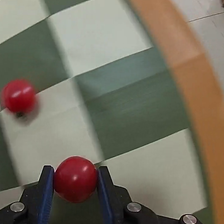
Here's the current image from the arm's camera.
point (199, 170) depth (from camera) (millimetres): 141
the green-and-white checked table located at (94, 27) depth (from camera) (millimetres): 161
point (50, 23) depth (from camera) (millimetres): 165
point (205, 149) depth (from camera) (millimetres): 143
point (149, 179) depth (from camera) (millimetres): 142
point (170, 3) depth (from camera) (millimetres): 159
